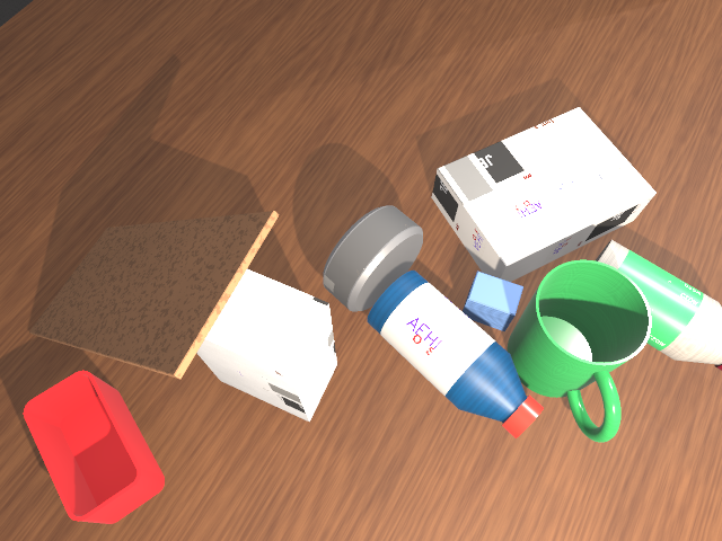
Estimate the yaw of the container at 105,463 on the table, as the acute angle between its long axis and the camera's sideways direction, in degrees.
54

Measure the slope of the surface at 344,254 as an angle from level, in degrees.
36

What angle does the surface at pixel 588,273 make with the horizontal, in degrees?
89

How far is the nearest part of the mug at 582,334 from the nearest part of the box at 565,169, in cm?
3

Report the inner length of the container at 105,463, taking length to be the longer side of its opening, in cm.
9

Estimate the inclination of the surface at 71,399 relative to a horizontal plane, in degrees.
90

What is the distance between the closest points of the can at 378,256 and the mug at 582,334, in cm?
9

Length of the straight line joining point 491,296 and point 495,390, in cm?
8

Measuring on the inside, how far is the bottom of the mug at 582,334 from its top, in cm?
9

